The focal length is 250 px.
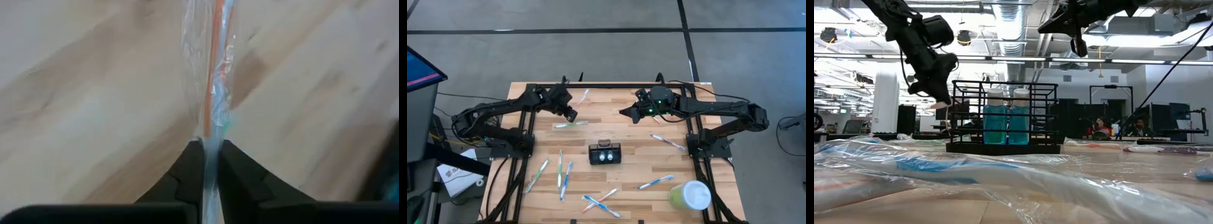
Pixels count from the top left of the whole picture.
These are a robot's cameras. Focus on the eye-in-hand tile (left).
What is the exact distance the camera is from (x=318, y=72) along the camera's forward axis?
0.273 metres

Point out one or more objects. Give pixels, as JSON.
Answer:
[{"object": "wrapped orange toothbrush", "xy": [213, 73]}]

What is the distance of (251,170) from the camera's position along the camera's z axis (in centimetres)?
7.8

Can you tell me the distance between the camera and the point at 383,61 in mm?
308

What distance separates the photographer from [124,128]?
198mm

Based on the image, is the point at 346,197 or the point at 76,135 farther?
the point at 346,197

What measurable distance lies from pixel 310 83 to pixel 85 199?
0.236 m

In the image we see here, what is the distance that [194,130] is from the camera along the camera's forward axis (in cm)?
21.8

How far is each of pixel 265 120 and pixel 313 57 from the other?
0.309ft

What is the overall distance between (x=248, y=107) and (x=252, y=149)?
1.50 inches

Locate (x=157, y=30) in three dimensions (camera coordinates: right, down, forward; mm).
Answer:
(-37, -73, 220)

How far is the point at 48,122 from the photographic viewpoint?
18.1 cm

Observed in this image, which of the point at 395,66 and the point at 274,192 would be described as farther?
the point at 395,66

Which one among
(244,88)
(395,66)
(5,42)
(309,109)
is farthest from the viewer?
(395,66)

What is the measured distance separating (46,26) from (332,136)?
0.283 metres

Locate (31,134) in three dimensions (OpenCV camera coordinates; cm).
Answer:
(-12.2, 1.6, 17.7)

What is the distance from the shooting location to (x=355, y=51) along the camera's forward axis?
0.296 m

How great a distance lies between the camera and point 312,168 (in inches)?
9.91
